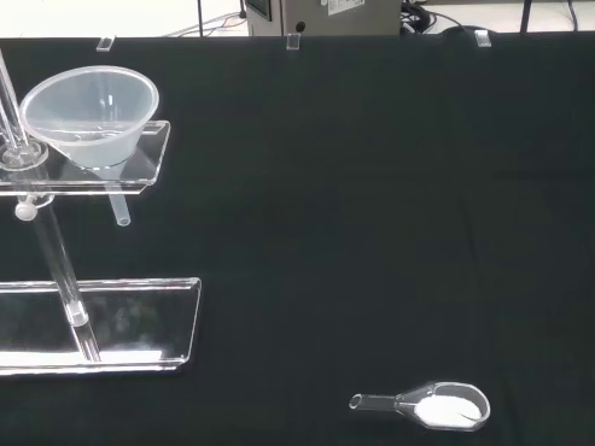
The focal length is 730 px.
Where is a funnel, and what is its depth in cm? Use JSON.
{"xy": [89, 115], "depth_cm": 52.6}
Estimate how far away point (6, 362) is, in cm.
60.9
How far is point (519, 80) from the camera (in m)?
0.954
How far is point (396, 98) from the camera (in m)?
0.921
